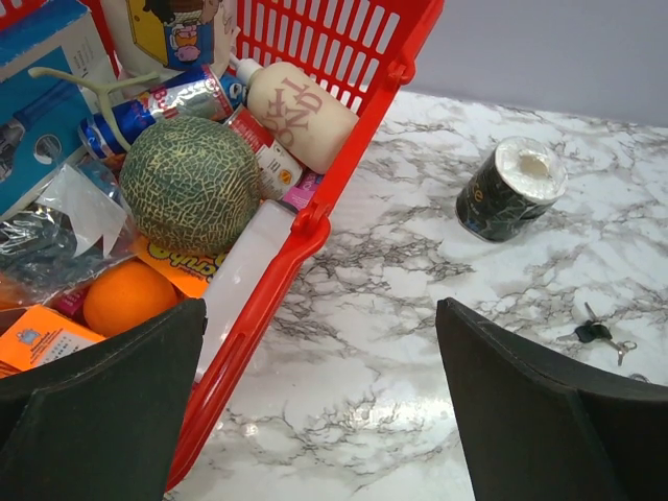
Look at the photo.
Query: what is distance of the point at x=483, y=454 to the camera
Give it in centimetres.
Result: 10.3 centimetres.
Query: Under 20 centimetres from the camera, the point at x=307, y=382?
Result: No.
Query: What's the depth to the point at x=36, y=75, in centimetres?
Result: 31.1 centimetres.
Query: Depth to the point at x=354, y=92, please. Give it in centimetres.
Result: 46.8 centimetres.
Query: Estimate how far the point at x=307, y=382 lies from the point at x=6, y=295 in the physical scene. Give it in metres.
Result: 0.266 metres.
